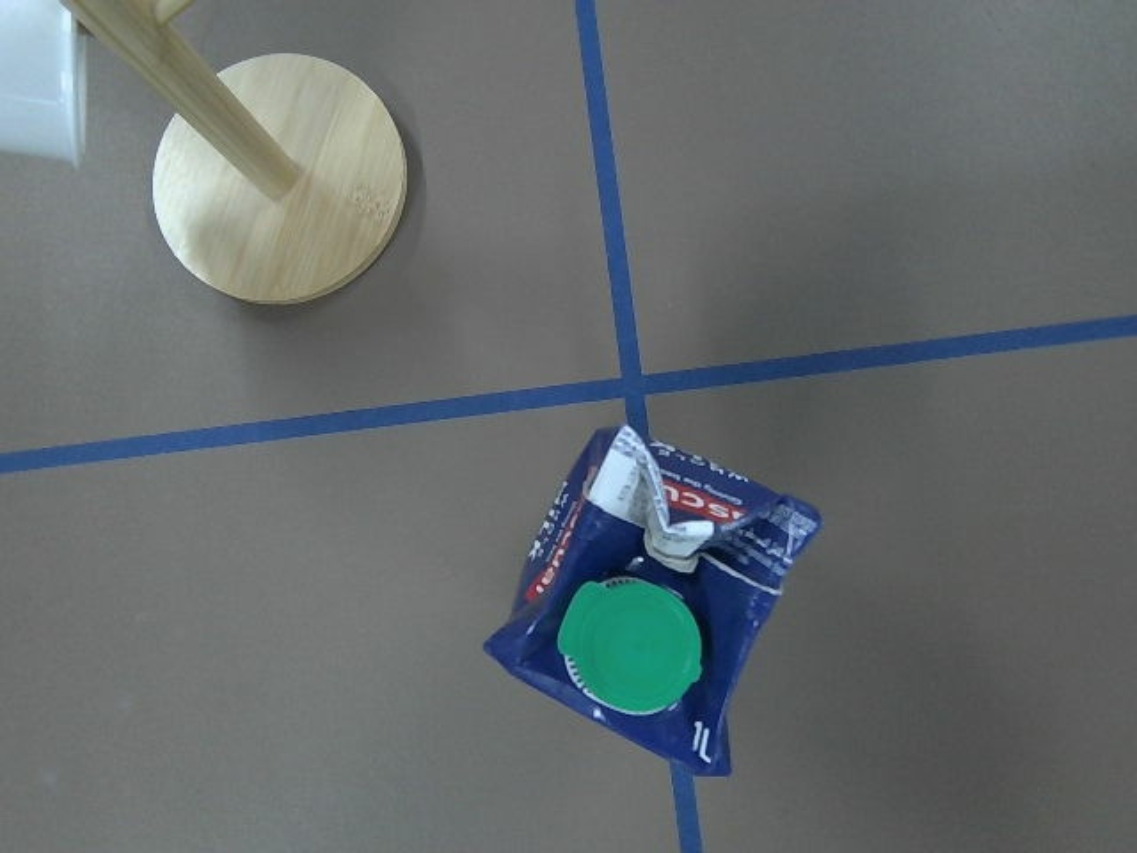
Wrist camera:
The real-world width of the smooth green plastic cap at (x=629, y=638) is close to three centimetres.
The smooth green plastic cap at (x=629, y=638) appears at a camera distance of twenty centimetres.
